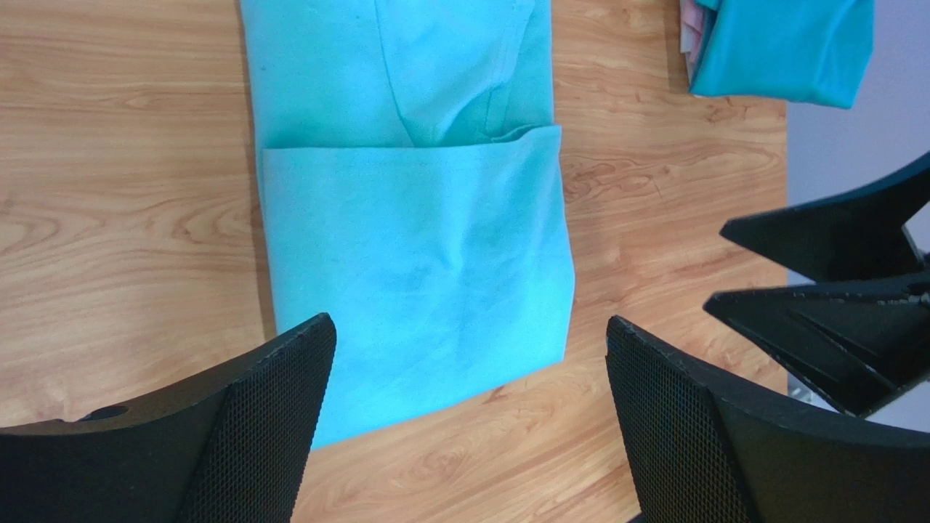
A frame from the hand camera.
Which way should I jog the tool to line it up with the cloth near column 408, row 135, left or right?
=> left
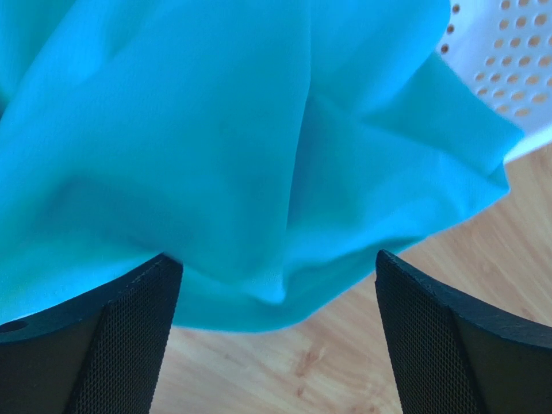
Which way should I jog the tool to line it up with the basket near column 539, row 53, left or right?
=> right
